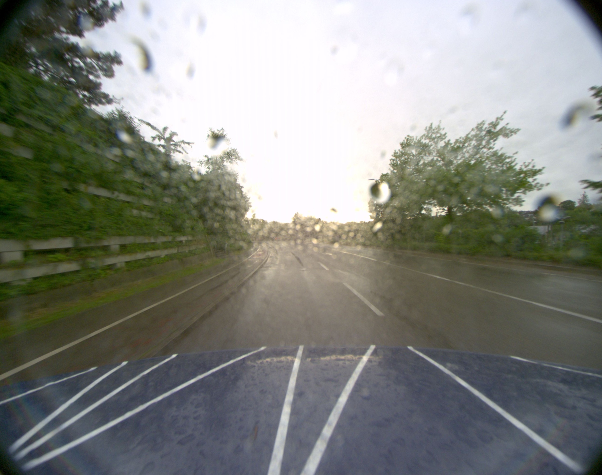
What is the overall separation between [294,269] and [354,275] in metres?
3.76

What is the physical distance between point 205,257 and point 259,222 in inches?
621

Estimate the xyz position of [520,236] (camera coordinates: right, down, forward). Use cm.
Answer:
(1026, -17, 994)

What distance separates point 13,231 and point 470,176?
17.5 meters

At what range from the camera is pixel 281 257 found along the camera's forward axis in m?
18.2

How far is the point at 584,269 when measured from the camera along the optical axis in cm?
696

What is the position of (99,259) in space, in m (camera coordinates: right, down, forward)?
(-5.94, 0.59, 6.21)

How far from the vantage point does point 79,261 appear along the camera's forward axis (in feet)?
18.5

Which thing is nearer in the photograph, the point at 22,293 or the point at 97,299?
the point at 22,293

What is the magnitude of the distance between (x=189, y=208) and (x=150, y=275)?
8.09 meters

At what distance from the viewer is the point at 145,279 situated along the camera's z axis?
7.70m

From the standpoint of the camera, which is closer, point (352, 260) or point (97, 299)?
point (97, 299)

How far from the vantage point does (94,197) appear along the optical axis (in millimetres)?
6961

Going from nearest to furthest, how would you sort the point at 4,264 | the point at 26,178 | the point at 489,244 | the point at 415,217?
the point at 4,264 → the point at 26,178 → the point at 489,244 → the point at 415,217

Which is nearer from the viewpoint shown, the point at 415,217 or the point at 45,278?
the point at 45,278

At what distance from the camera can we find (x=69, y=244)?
17.7 feet

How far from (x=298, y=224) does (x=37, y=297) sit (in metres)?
63.8

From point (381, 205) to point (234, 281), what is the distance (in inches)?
762

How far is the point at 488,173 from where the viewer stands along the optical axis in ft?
41.6

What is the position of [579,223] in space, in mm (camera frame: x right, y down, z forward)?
(53444, -3222, 40813)

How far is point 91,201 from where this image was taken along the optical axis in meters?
6.75

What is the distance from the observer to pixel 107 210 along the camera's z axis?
709cm

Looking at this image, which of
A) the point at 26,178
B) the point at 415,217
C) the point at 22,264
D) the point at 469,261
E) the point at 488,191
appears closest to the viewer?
the point at 22,264
